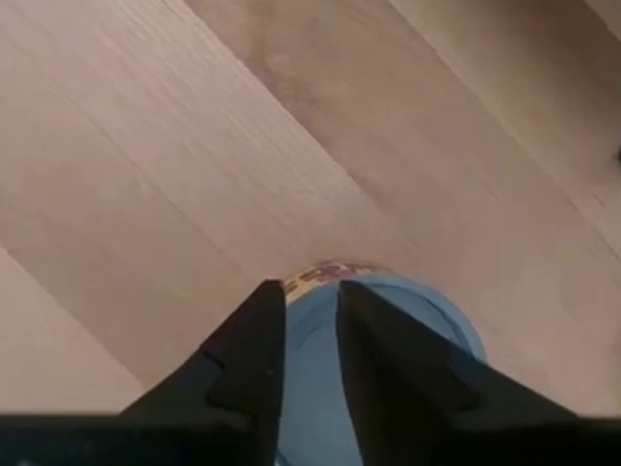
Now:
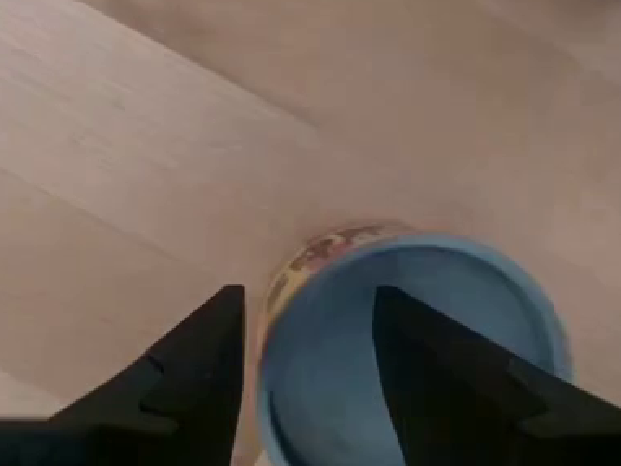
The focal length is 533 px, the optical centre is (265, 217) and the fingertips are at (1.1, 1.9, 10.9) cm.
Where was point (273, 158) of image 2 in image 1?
[326, 204]
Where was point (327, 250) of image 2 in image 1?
[335, 272]
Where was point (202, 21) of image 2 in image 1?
[318, 95]
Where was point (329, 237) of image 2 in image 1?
[337, 265]
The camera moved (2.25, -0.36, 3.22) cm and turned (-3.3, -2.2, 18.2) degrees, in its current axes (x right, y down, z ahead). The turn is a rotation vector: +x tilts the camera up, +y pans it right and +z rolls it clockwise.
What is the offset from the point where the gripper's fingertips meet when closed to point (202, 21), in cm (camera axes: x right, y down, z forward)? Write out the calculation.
Match in image 1: (318, 95)
Lens distortion: small
Without the rotation = (318, 95) rotated by (3.3, 2.2, -18.2) degrees = (293, 48)
Disparity in x = 293 - 202 = 91 px
Pixels from centre = 293 - 265 = 28 px
Depth = (focal length * move right - pixels from centre * move ahead) / disparity = (533 * 2.25 - 28 * 3.22) / 91 = (1199.25 - 90.16) / 91 = 1109.09 / 91 = 12.2 cm
Right of the camera = (x - centre x) * depth / focal length = (202 - 265) * 12.2 / 533 = -1.4 cm
Down from the camera = (y - centre y) * depth / focal length = (21 - 217) * 12.2 / 533 = -4.5 cm
Offset = (right, down, depth) - fingertips = (-1.4, -4.5, 12.2) - (1.1, 1.9, 10.9) = (-2.5, -6.4, 1.3) cm
Would the fingertips close on that exact spot? no
